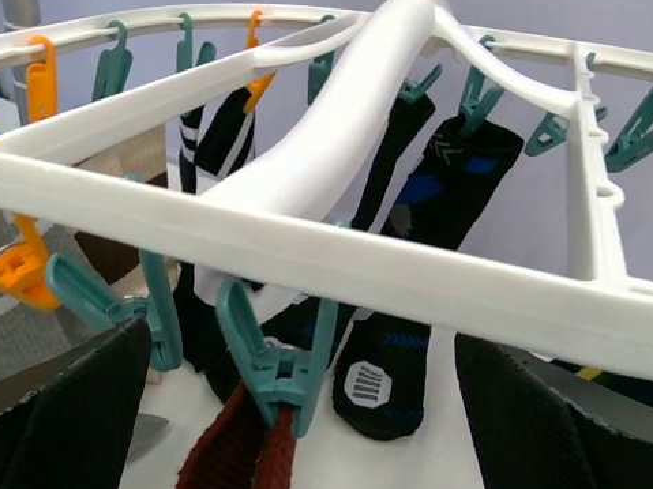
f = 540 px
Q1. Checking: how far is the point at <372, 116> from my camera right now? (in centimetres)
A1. 17.9cm

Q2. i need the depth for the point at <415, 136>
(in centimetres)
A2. 45.1cm

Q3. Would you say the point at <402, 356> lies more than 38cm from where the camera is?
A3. yes

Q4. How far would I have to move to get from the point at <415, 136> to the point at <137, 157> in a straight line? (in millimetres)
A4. 223mm

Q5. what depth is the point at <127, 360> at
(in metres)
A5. 0.127m

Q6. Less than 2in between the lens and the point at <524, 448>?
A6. no

